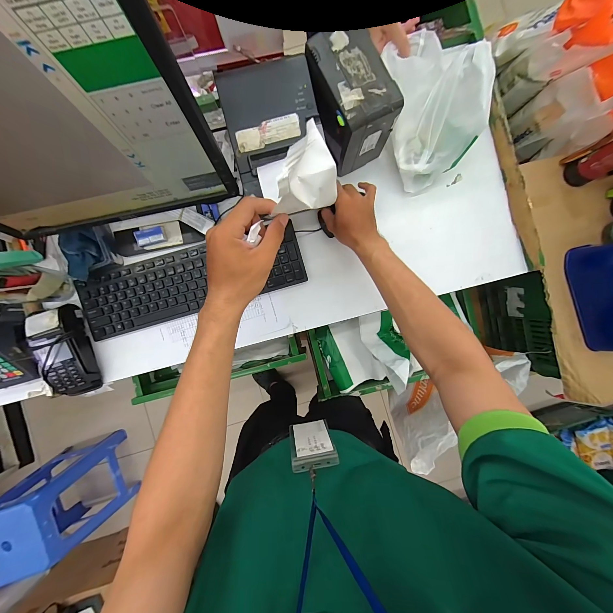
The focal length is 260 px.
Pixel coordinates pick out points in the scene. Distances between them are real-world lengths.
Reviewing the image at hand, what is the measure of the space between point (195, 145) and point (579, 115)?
0.724m

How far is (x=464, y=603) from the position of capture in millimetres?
164

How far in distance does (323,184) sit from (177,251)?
365mm

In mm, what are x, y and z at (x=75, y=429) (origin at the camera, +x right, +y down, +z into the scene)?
(-1284, 684, 1443)

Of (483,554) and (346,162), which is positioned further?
(346,162)

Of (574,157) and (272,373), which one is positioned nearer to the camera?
(574,157)

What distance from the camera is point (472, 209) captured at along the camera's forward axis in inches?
20.75

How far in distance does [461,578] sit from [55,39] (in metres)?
0.500

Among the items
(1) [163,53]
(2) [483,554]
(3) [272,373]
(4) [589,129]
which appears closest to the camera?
(2) [483,554]

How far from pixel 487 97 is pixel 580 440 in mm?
1450

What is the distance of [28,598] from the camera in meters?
1.136

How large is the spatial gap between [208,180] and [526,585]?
1.628 ft

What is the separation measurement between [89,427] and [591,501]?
2.024 meters

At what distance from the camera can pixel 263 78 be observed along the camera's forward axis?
377 millimetres

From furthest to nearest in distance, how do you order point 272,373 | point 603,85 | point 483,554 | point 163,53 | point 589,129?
point 272,373, point 589,129, point 603,85, point 163,53, point 483,554

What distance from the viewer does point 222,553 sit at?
0.875 feet

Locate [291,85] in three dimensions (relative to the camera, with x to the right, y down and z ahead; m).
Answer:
(-0.022, -0.326, 0.383)

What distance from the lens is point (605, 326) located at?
0.502m

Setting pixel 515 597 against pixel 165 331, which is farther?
pixel 165 331

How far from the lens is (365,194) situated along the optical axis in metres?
0.464

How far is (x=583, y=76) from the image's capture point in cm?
46.9

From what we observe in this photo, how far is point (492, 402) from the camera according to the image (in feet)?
0.820

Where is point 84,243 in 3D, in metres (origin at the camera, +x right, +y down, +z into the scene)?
(-0.406, -0.115, 0.474)
